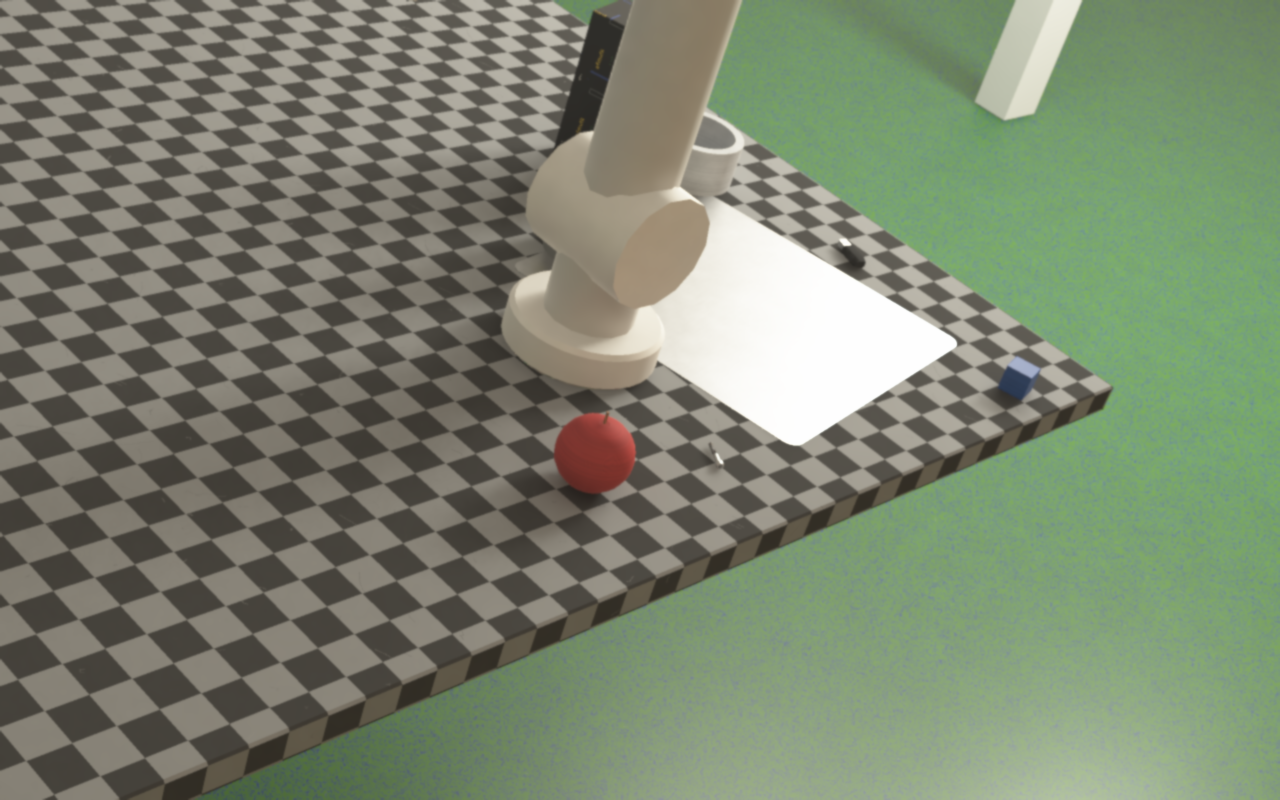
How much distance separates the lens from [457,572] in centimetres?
141.1

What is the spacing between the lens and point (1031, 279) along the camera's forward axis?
3.566 meters

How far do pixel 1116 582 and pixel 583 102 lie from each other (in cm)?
127.5

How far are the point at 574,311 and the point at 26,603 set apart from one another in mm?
537

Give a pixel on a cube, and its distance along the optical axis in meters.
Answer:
(1019,378), 1.830 meters

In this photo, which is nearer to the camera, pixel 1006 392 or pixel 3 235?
pixel 3 235

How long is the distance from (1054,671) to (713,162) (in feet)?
3.232

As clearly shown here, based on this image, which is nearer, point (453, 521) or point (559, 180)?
point (453, 521)

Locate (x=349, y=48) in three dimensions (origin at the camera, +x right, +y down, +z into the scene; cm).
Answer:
(-29.4, -35.6, 205.6)

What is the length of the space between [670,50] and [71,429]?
1.692ft

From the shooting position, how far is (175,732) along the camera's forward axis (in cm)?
121.3

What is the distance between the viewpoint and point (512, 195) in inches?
74.49

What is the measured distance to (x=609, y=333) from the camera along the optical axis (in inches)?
65.14

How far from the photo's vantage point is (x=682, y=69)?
152.6 cm

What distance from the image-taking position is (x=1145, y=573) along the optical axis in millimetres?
2878

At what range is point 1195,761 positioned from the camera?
2549 mm

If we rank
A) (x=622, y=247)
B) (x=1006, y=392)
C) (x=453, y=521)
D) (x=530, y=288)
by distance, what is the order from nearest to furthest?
(x=453, y=521), (x=622, y=247), (x=530, y=288), (x=1006, y=392)

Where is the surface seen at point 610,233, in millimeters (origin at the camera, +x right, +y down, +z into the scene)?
(-23, -129, 1577)
